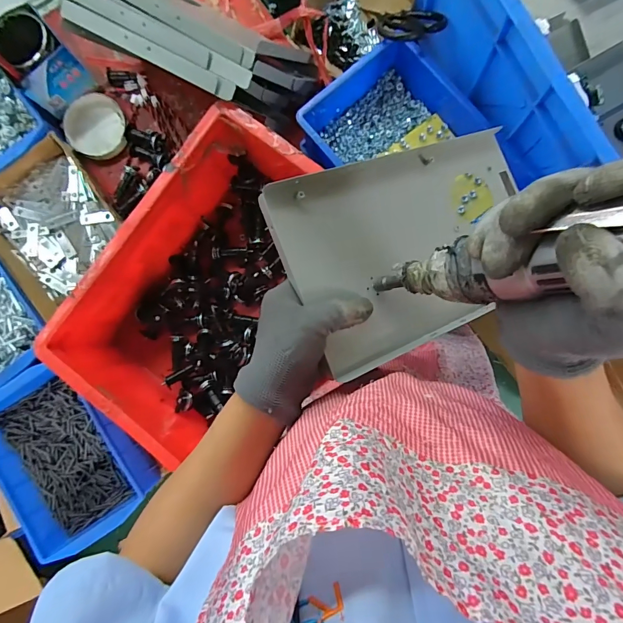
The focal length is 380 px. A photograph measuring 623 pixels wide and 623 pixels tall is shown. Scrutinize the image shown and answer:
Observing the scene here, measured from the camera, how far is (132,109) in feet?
2.082

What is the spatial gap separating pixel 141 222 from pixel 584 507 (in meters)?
0.500

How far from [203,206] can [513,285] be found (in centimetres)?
48.4

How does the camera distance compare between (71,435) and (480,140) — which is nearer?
(480,140)

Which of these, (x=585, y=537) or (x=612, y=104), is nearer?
(x=585, y=537)

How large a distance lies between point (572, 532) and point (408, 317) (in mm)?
207

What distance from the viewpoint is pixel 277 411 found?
0.946 ft

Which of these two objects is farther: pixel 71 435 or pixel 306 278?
pixel 71 435

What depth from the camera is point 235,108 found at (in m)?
0.476

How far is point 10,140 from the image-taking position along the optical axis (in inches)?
23.43

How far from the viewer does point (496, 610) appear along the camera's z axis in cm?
13.7

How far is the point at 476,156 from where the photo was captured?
390mm

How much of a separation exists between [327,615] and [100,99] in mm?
767

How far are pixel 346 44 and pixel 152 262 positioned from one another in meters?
0.460

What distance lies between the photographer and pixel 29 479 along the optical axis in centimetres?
57.6

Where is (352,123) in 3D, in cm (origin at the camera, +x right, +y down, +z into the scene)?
(6.4, -29.2, 58.8)

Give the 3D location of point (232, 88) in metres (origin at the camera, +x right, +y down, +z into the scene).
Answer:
(-0.097, -0.273, 0.462)

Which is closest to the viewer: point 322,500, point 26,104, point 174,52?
point 322,500

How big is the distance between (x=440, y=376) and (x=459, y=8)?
0.472 metres

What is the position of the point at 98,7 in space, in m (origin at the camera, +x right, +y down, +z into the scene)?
(-0.266, -0.379, 0.472)

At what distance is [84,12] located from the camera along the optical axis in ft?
1.555

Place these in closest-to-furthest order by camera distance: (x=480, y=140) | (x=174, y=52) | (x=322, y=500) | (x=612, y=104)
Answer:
(x=322, y=500)
(x=480, y=140)
(x=174, y=52)
(x=612, y=104)

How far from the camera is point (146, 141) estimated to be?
0.617 m
